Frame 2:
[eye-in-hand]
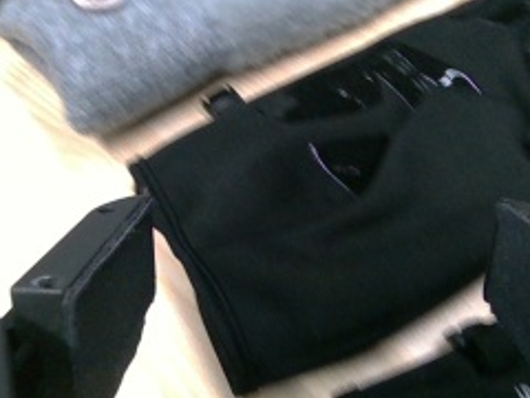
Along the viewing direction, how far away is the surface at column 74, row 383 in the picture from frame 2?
6.6 cm
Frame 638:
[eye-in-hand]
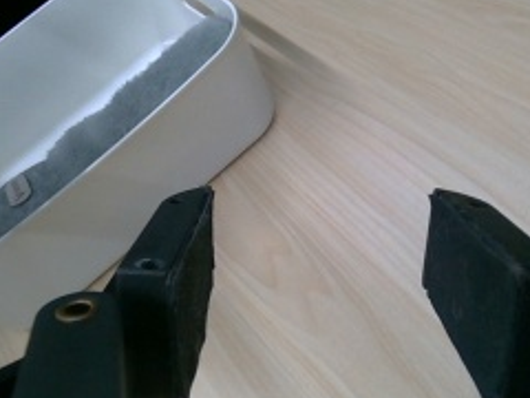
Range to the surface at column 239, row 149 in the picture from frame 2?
15.4 cm
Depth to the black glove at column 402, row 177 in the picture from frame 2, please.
14.4 cm
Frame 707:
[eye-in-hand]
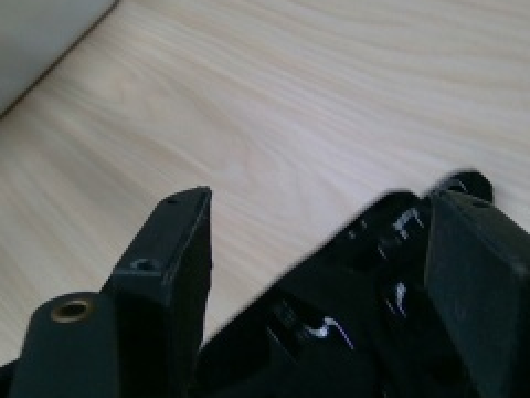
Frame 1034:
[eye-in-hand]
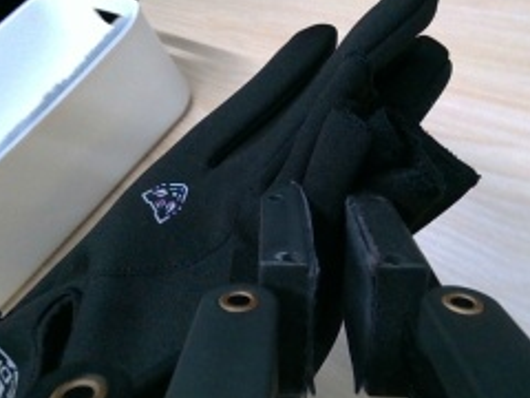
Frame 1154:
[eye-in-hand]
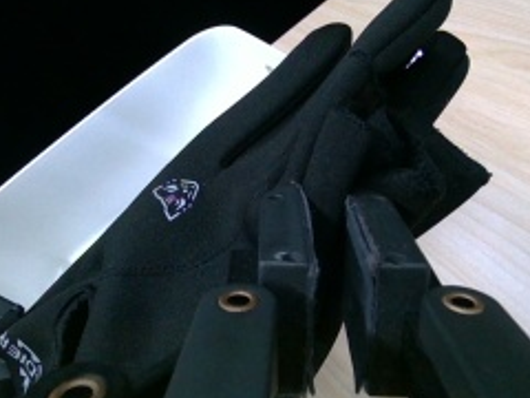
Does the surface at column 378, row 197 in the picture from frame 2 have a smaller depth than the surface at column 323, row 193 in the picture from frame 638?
yes
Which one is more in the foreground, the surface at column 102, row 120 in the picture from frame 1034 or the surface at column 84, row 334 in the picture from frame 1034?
the surface at column 84, row 334 in the picture from frame 1034
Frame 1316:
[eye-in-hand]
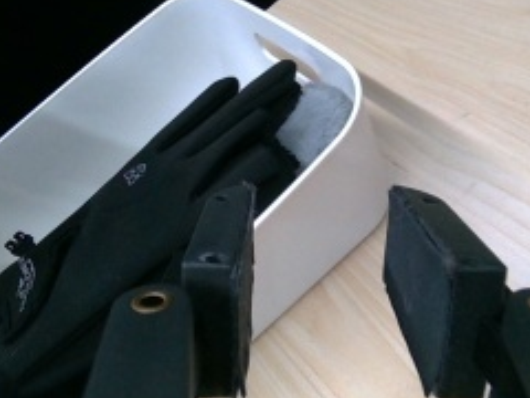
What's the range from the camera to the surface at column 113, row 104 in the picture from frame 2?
16.3 cm
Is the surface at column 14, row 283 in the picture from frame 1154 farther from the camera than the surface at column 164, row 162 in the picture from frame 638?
yes
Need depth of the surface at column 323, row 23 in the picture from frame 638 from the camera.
41.3 cm
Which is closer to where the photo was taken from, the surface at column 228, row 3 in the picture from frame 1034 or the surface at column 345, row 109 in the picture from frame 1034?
the surface at column 345, row 109 in the picture from frame 1034
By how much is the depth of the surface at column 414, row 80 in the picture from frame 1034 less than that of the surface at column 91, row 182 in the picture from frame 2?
4.9 cm
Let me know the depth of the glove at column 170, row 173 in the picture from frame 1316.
23.4 cm
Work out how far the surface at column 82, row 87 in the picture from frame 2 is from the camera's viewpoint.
15.8 cm
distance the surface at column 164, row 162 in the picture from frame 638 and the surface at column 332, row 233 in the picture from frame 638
11.9 cm
